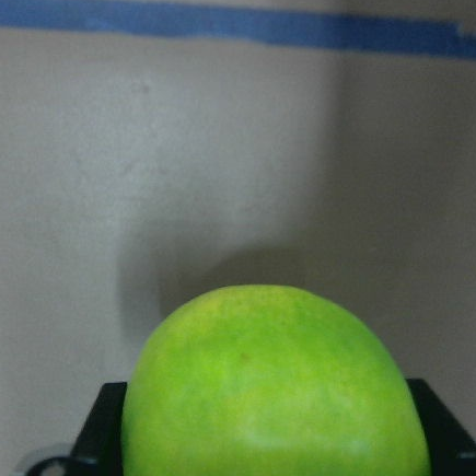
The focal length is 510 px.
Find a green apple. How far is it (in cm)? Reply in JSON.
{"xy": [260, 380], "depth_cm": 12.0}
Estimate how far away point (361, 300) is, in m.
0.17
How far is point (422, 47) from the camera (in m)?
0.15
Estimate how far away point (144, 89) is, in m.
0.16
